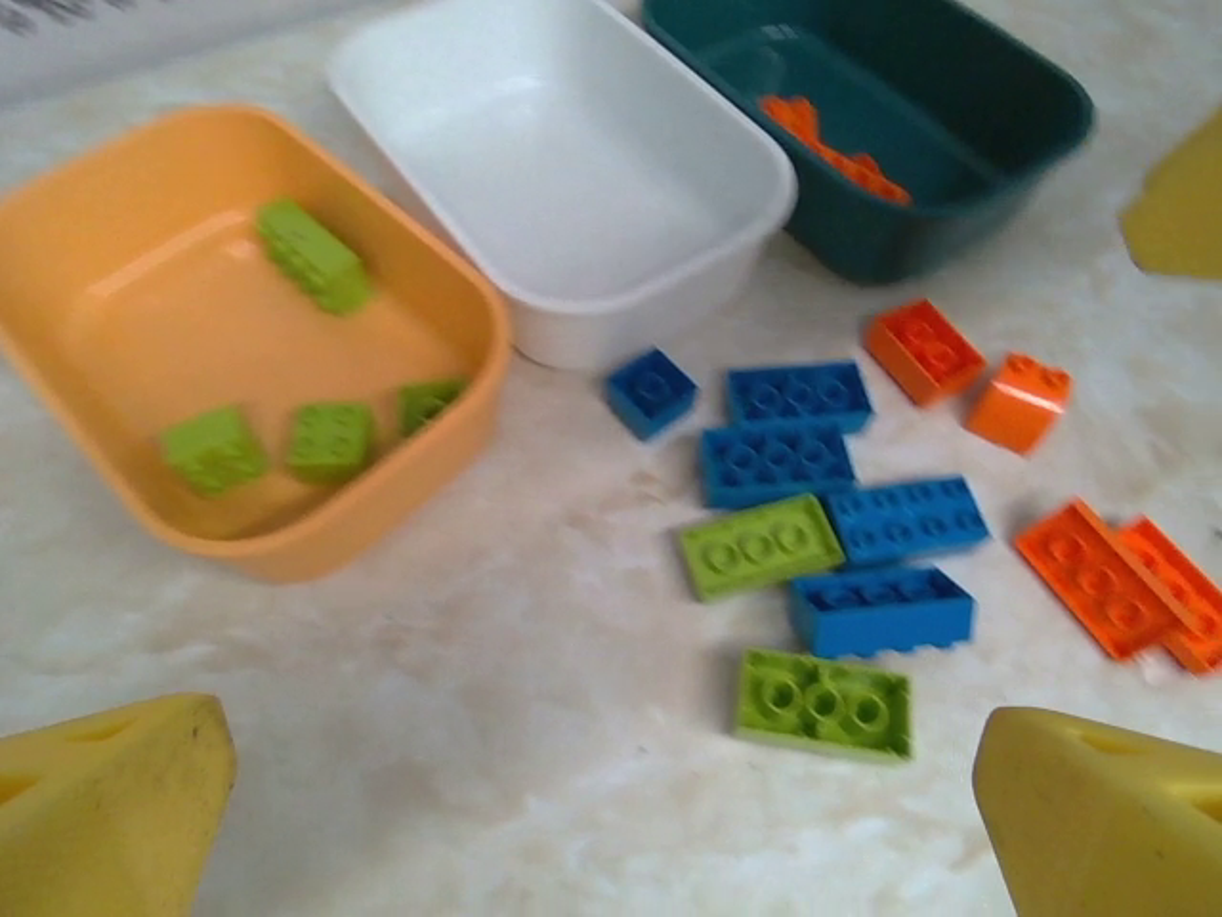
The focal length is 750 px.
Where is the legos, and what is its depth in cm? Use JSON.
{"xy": [762, 547], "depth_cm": 32.3}
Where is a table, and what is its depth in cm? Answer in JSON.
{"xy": [499, 767], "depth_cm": 28.7}
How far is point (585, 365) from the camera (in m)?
0.369
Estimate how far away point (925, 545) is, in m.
0.313
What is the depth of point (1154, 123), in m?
0.482
